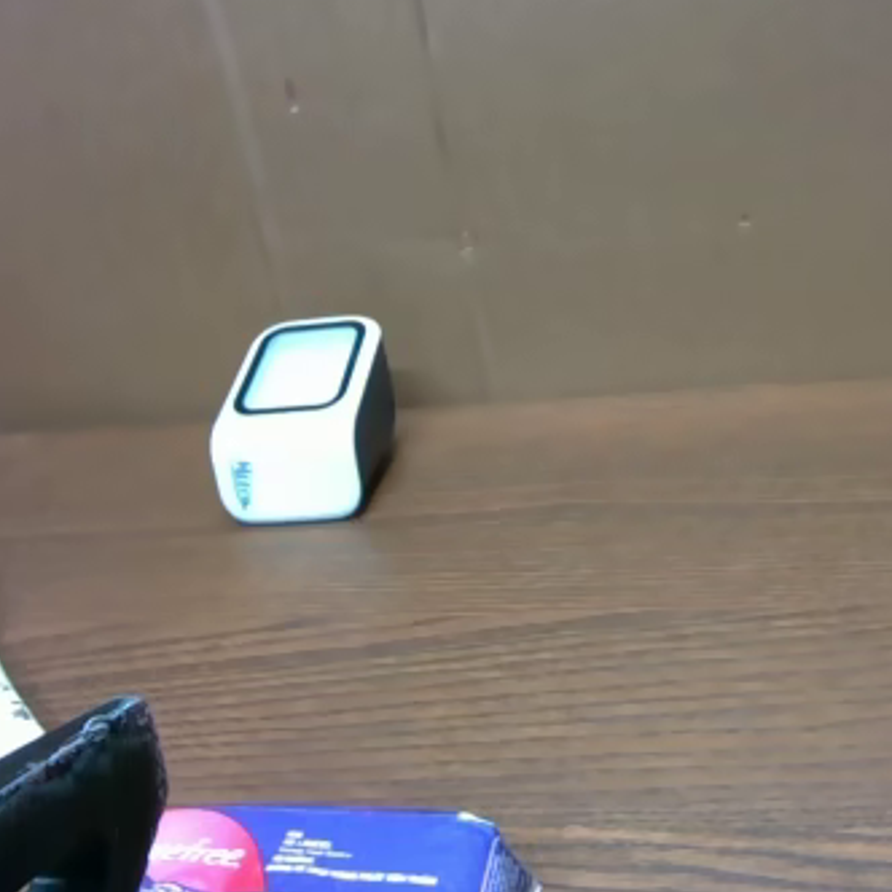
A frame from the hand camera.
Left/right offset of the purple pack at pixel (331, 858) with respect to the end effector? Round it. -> 7 cm left
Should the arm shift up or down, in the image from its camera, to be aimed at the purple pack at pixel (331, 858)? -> Down
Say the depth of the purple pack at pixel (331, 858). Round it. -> Around 23 cm
